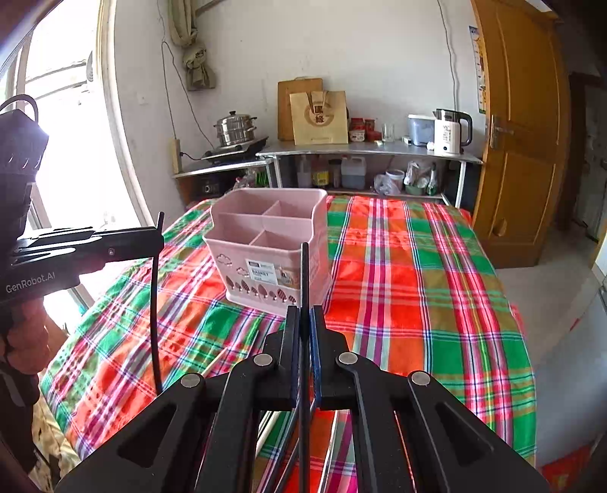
I want to know how far the surface at (456, 288) is from the surface at (379, 318). In inches, please.
5.5 inches
the depth at the surface at (147, 336), in inches?
11.2 inches
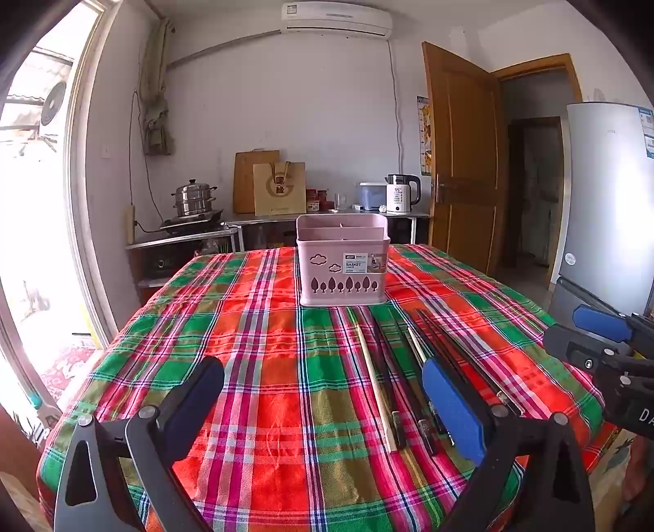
I want to know how far the surface at (207, 478) is from the surface at (509, 246). In inches, please.
141.8 inches
the depth at the surface at (519, 353), in inches?
10.1 inches
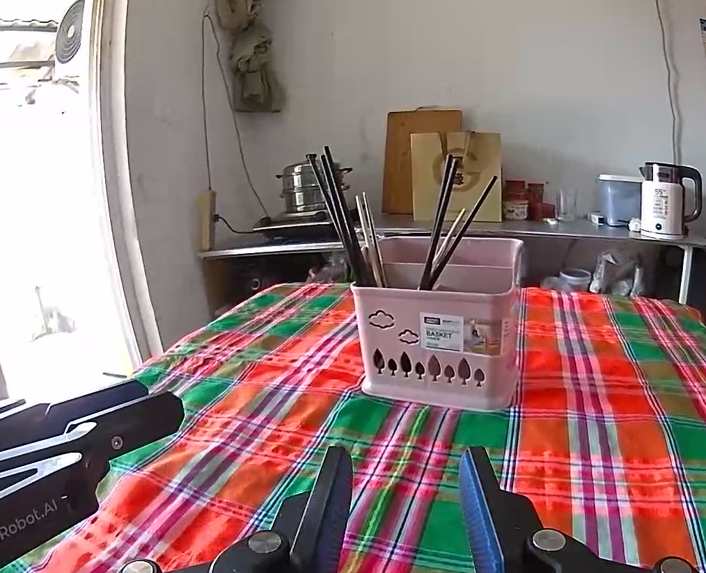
I want to know how far the surface at (507, 405) is from the surface at (74, 166). In inches, please.
65.6 inches
the depth at the surface at (166, 425), in inches?
6.2 inches
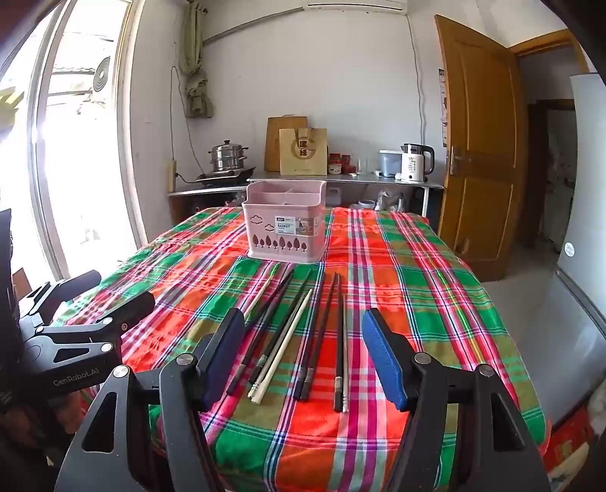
I want to know how far the surface at (330, 128) is from the surface at (115, 342). In inches, please.
70.8 inches
the depth at the surface at (311, 404), in inches?
7.3 inches
